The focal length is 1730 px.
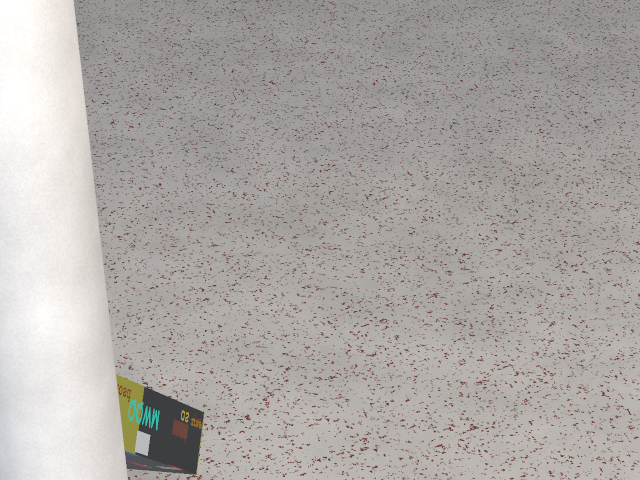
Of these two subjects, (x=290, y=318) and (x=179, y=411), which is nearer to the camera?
(x=179, y=411)

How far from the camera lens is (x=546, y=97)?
1.668 meters

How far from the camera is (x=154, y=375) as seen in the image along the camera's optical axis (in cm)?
119.2

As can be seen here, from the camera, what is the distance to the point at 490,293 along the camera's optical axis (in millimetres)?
1316

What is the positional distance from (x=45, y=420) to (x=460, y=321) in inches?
27.97

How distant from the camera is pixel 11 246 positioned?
0.567 metres

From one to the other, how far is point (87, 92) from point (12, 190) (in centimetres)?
108.7

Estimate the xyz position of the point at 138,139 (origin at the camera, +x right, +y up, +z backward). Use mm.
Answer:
(-161, 89, -1541)

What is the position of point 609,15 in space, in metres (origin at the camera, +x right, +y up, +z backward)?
(0.315, 0.244, -1.884)

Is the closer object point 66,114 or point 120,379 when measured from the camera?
point 66,114

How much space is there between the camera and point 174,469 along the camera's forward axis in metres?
1.037

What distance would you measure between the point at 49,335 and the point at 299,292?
0.727m

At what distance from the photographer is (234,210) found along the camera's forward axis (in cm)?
142.3

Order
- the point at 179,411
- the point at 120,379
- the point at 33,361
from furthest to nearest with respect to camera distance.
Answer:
the point at 179,411, the point at 120,379, the point at 33,361

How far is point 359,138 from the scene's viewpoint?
1.563 meters

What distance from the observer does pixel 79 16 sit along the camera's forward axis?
1812mm

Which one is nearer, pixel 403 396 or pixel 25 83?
pixel 25 83

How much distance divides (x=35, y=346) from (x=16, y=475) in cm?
5.4

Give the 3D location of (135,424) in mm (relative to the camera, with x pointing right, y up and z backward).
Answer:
(-103, -103, -966)

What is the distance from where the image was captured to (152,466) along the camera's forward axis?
103.4 centimetres

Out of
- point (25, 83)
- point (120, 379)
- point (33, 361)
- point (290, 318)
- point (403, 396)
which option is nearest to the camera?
point (25, 83)

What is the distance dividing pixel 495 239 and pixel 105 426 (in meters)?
0.821

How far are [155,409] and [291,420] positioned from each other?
175mm
